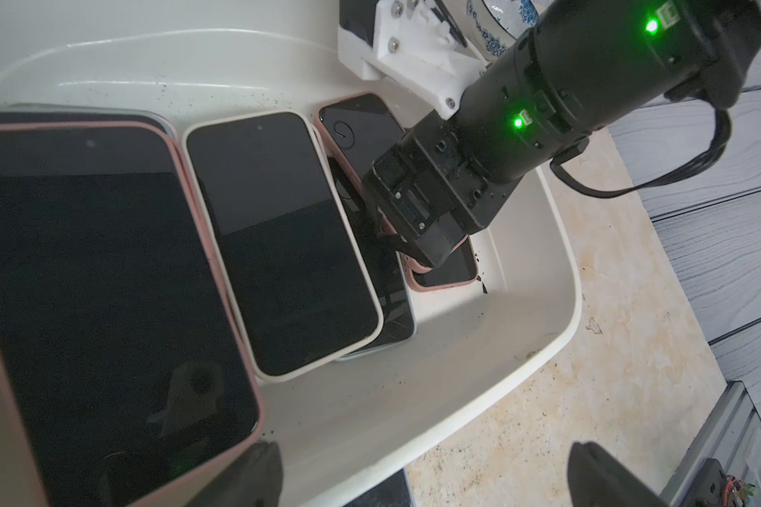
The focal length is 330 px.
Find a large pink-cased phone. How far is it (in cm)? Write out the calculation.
Position in the image: (81, 309)
Endpoints: (43, 127), (163, 485)
Apparent size = √((163 - 43)² + (485 - 127)²) = 378 px
Actual size ≈ 14.4 cm
Distance from the camera = focal length × actual size / apparent size = 330 × 14.4 / 378 = 12.6 cm
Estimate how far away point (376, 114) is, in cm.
27.9
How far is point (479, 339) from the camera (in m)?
0.276
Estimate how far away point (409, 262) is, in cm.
26.0
